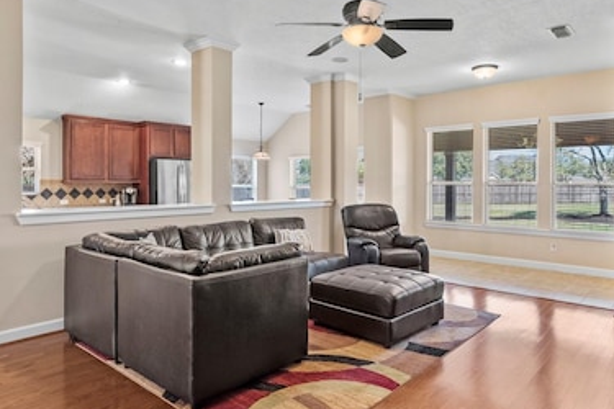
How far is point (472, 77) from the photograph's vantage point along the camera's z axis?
21.7 ft

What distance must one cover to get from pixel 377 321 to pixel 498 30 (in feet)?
11.0

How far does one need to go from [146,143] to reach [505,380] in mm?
7009

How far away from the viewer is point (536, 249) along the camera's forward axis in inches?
262

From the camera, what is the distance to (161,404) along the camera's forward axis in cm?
264

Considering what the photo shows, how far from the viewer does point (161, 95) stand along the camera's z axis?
7726 millimetres

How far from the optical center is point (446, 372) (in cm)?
302

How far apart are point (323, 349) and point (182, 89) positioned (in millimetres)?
5518

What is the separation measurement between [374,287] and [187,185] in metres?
5.62

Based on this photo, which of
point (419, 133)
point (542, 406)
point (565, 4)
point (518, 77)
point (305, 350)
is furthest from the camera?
point (419, 133)

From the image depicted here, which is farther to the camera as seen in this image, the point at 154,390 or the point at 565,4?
the point at 565,4

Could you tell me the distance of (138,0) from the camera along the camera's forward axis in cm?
398

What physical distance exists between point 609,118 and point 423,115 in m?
2.98

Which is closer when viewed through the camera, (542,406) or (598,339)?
(542,406)

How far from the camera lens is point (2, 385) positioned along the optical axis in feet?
9.64

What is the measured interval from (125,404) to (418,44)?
4603mm

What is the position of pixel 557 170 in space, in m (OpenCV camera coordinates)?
(3.83, -0.52, 6.49)

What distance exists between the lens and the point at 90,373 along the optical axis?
309cm

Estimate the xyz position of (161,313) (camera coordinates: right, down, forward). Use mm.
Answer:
(-863, 646, 2682)

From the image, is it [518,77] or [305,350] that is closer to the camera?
[305,350]

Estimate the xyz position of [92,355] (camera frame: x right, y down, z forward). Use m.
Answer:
(-1.60, 1.13, 3.41)

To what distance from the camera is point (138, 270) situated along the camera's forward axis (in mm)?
2884

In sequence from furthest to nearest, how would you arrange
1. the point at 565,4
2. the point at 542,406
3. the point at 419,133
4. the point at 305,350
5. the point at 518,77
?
the point at 419,133 > the point at 518,77 > the point at 565,4 > the point at 305,350 > the point at 542,406
